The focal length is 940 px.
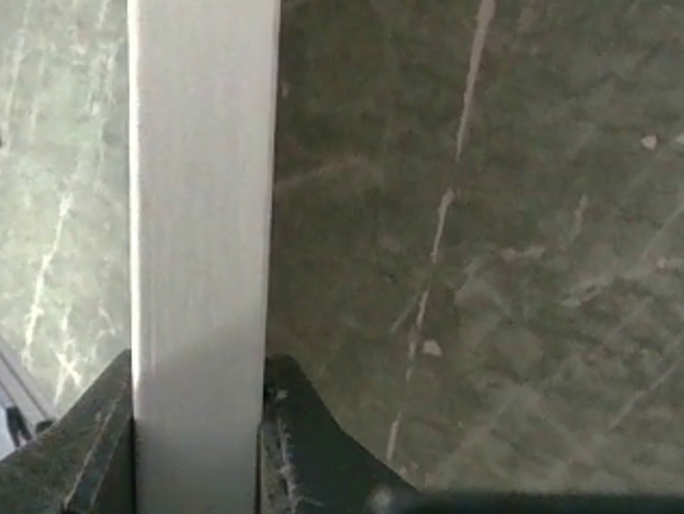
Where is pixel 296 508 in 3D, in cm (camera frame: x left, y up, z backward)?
(0.4, -2.2, -8.2)

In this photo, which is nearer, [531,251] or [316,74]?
[531,251]

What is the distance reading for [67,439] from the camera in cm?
10.0

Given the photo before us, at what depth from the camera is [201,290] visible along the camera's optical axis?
0.111 m

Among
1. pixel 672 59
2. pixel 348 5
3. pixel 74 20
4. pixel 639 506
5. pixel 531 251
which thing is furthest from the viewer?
pixel 74 20

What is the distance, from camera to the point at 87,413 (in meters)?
0.110

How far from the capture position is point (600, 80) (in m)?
0.288

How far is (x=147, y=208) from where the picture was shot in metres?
0.107

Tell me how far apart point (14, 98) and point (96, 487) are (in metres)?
0.613

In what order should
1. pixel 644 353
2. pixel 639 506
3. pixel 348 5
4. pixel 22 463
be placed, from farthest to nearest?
pixel 348 5, pixel 644 353, pixel 22 463, pixel 639 506

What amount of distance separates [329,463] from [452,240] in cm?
25.7

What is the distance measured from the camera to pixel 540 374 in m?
0.326

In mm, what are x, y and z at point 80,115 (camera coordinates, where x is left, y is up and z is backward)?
(163, 88, -568)

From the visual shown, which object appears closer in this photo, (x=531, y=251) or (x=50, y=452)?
(x=50, y=452)

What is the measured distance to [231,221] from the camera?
10.9 centimetres

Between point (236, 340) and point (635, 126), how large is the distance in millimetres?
201

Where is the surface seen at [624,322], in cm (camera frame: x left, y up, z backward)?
(-8.6, -2.0, -29.7)

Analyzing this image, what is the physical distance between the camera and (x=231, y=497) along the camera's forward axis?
11.9 cm

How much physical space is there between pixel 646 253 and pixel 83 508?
23.6 centimetres

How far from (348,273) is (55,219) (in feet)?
1.017

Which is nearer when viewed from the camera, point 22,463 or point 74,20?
point 22,463

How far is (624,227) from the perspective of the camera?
0.291m

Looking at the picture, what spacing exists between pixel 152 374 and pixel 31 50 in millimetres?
551
